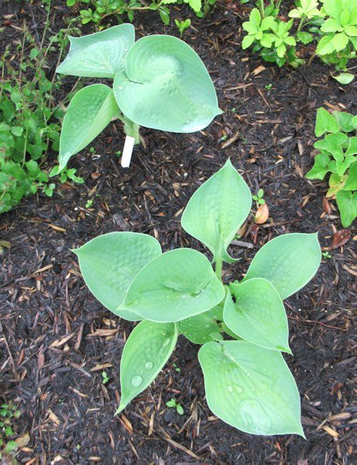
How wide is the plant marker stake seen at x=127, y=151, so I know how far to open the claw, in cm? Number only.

1.7

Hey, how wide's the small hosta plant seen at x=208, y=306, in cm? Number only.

38.8

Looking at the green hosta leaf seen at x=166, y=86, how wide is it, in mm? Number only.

148

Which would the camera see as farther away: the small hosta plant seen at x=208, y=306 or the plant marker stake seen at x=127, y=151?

plant marker stake

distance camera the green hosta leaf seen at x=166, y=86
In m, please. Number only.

1.076

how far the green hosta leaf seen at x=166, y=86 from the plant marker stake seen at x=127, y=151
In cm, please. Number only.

19.5

